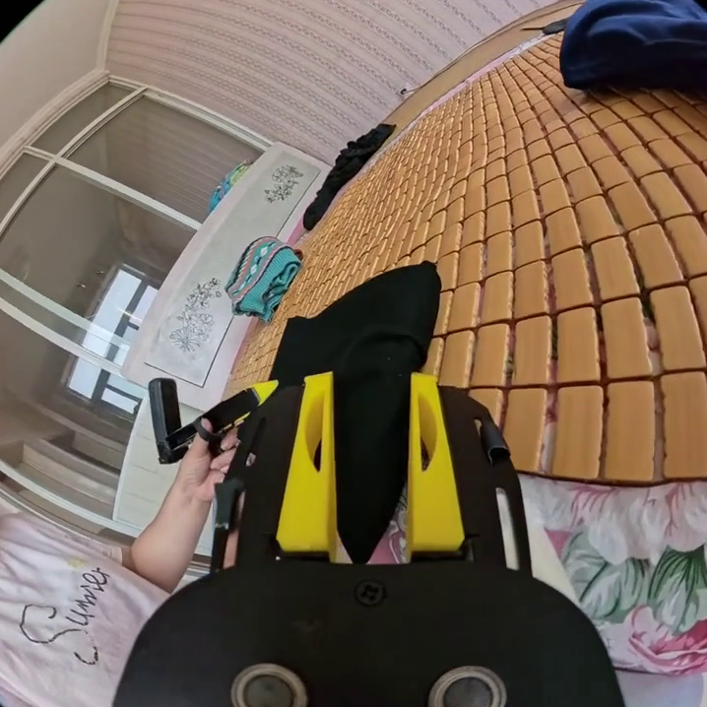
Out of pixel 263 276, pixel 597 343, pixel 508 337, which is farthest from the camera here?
pixel 263 276

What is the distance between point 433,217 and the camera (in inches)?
11.52

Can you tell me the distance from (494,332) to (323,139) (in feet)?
7.855

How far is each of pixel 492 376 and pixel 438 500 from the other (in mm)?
105

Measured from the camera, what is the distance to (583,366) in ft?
0.338

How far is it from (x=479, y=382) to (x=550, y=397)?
0.046 meters

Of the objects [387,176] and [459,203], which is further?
[387,176]

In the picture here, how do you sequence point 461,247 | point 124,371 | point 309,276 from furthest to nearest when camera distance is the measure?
point 124,371, point 309,276, point 461,247

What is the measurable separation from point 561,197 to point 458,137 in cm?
32.4

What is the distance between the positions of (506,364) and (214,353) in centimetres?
153.2

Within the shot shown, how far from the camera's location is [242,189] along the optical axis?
1.638 m

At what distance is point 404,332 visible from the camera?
173mm

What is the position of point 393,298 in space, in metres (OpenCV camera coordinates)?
(0.028, -0.039, 0.193)

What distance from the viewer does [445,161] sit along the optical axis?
35.9cm

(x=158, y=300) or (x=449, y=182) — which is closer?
(x=449, y=182)

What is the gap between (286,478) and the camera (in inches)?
2.81

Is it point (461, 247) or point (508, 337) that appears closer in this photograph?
point (508, 337)

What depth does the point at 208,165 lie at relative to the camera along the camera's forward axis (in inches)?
74.95

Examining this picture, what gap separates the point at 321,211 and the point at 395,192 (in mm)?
877

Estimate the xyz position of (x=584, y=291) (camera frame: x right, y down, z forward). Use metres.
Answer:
(0.123, -0.036, 0.115)

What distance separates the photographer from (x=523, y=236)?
0.169 m

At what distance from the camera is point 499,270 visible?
0.581ft

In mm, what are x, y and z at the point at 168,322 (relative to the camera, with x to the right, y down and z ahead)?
(-1010, -184, 1335)
